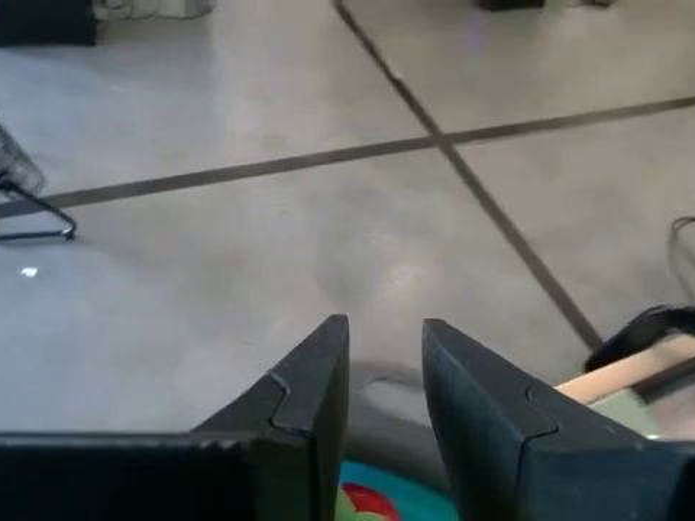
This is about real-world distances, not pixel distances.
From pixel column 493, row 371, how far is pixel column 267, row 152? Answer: 1.94m
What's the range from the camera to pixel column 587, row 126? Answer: 2.45m
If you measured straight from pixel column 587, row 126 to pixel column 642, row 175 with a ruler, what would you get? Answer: 0.39m
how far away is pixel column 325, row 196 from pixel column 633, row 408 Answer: 1.62m
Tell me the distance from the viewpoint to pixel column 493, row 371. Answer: 0.08m
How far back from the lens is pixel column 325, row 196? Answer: 1.83m
